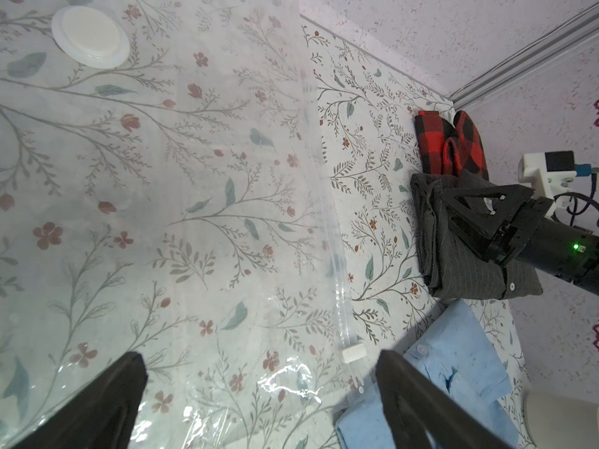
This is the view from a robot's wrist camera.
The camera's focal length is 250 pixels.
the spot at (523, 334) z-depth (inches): 23.3
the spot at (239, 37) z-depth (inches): 11.2
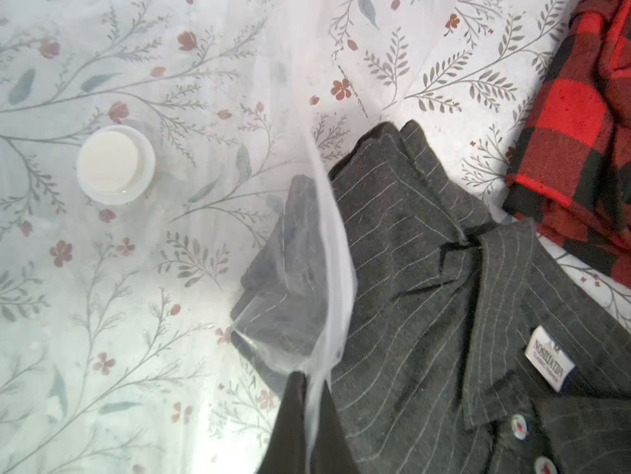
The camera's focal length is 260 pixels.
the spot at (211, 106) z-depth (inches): 7.8
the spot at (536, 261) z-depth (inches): 7.4
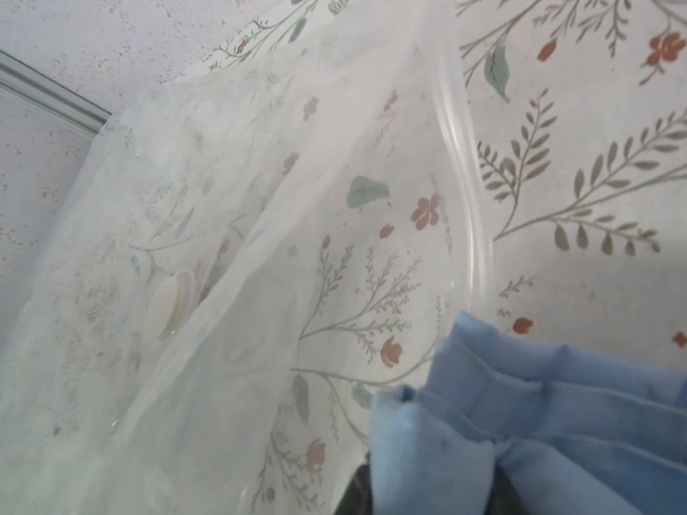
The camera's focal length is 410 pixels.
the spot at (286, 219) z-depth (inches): 10.5
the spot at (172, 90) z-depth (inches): 20.4
